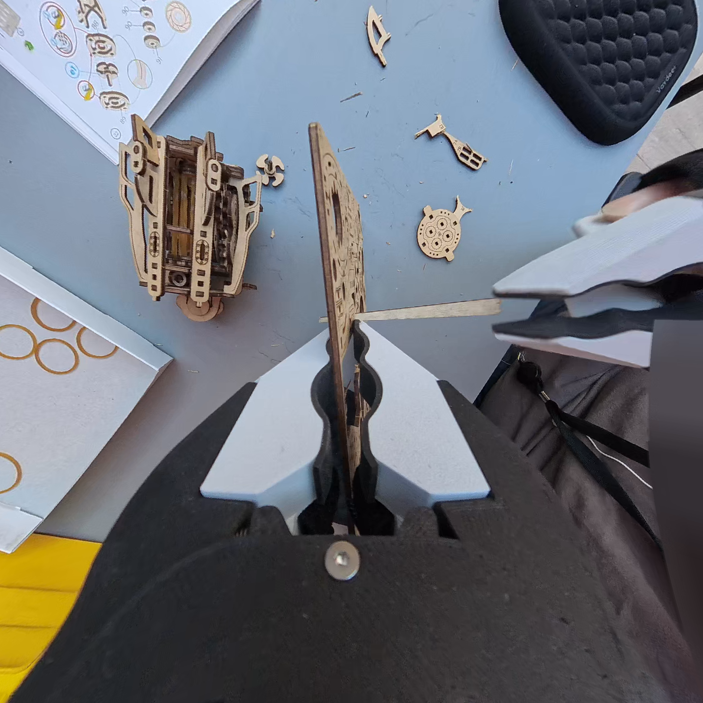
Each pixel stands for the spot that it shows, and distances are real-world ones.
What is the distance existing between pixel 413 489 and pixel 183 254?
0.183m

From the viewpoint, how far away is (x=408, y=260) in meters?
0.274

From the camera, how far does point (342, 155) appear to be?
241mm

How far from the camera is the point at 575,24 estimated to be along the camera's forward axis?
0.236m

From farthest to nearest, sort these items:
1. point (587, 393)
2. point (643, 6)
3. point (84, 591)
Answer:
point (587, 393)
point (643, 6)
point (84, 591)

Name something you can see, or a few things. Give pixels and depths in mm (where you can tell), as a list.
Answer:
- grey table (265, 92): 220 mm
- small propeller (270, 169)
- half-built wooden model (188, 223): 176 mm
- laser-cut wooden parts sheet (338, 227)
- thin wooden stick (427, 310): 156 mm

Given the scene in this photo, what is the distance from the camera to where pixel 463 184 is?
26.8cm

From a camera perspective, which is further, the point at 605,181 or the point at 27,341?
the point at 605,181

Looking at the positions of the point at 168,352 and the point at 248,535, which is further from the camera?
the point at 168,352

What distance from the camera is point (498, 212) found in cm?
28.1

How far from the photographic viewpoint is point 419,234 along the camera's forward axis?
0.878 feet

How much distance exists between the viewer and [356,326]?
0.422ft

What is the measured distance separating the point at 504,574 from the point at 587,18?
1.291ft

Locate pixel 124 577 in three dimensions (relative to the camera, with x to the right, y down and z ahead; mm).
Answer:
(-39, 39, 52)

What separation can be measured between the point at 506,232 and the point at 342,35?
20.7 cm

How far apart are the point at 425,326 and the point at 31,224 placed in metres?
0.315

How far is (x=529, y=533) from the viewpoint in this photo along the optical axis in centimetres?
5.7

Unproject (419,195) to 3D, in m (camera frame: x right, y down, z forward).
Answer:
(0.061, -0.137, 0.262)
